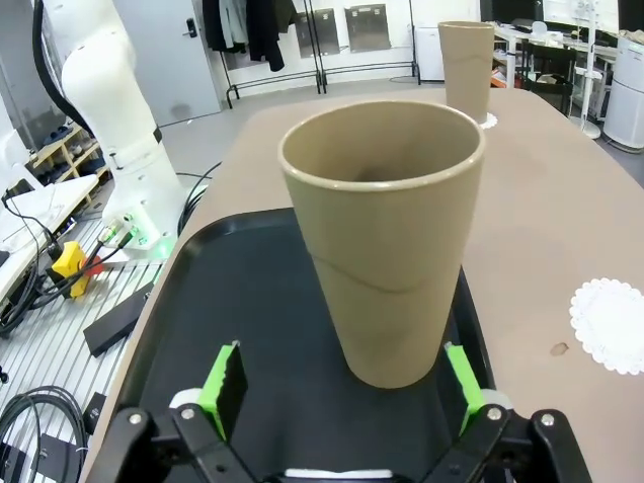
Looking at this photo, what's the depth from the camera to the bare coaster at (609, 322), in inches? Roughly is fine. 9 in.
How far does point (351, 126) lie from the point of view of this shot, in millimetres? 180 mm.
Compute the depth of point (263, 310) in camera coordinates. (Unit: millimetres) 295 mm.
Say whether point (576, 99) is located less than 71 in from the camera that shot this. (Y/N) N.
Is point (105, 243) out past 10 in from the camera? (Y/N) Y.
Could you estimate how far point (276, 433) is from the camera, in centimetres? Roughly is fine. 21 cm.
